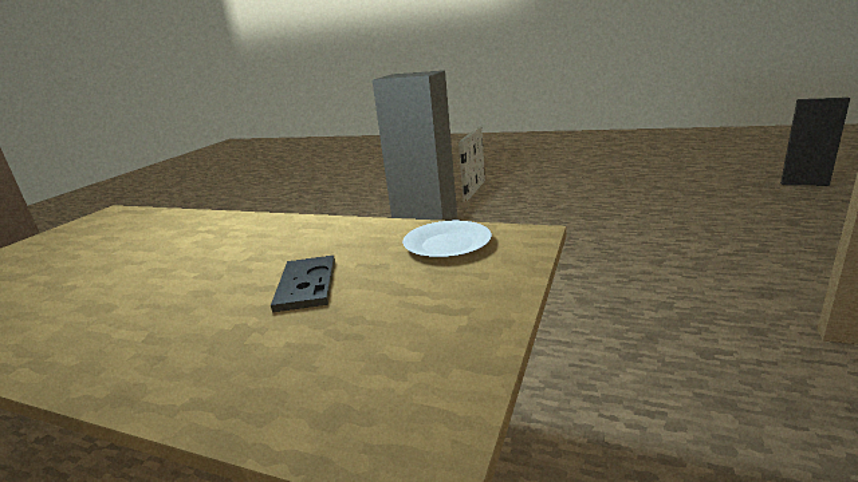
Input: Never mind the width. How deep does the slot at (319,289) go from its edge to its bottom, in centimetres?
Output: 1.1
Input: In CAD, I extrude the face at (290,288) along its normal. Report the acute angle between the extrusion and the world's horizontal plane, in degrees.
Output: 89
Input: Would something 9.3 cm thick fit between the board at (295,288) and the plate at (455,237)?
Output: yes
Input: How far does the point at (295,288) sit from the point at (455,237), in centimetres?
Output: 41.0
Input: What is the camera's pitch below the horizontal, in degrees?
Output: 24
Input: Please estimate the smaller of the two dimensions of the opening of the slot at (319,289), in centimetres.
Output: 2.1
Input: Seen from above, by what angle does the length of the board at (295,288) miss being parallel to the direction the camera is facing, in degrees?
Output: 3
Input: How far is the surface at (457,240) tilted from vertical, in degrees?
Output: 89
